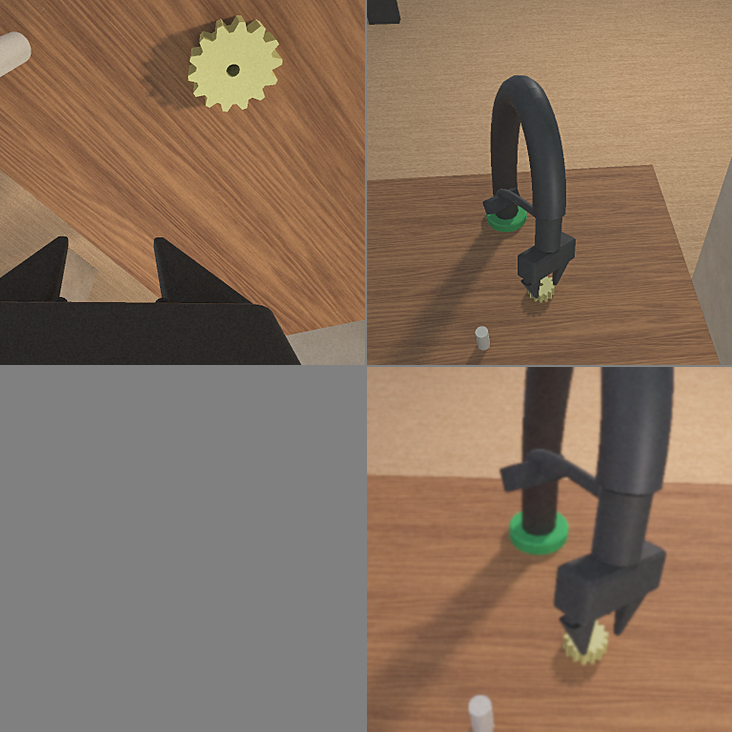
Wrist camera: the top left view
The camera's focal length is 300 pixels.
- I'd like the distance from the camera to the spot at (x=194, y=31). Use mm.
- 199 mm
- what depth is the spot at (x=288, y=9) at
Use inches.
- 8 in
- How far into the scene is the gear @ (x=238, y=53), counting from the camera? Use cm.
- 19 cm
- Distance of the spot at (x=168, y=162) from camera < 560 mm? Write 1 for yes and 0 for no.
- 1
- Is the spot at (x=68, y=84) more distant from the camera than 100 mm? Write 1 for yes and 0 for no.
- 1
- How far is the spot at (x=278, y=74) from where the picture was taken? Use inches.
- 8 in
